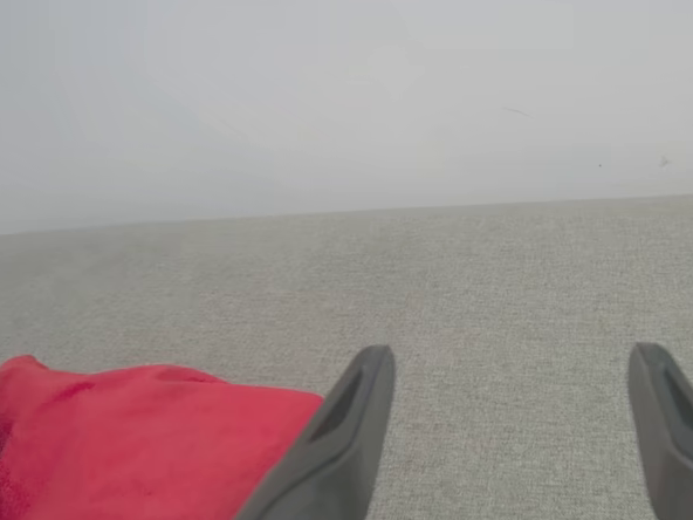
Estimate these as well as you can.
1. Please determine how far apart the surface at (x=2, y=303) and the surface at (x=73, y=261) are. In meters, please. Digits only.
0.056
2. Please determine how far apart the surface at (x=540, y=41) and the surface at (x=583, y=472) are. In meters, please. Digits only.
0.432
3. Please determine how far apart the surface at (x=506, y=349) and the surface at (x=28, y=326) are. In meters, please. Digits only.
0.328
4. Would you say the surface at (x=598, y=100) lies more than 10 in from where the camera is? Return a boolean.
true
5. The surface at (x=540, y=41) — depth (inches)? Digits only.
20.5
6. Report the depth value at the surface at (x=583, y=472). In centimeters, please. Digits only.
22.1
